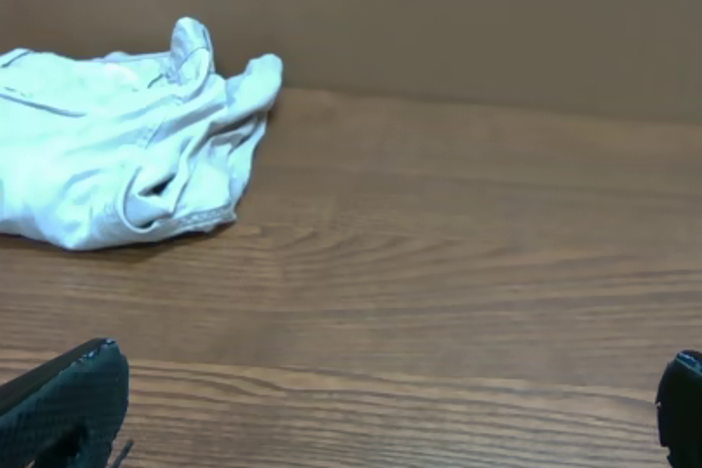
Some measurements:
From this vantage point, how far off is the trousers @ (68, 153)?
A. 69.6 centimetres B. 37.7 centimetres
B.

Which way is the trousers @ (68, 153), left or right of the gripper jaws?
A. left B. right
A.

